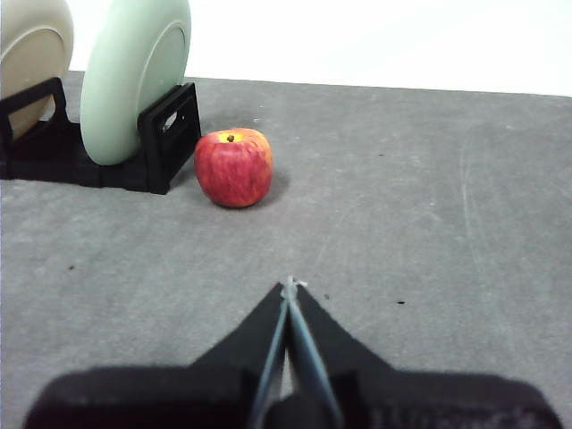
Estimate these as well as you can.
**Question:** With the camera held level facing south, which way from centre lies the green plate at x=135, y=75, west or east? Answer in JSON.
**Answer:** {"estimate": "east"}

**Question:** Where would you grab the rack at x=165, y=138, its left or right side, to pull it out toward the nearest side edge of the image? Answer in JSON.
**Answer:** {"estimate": "left"}

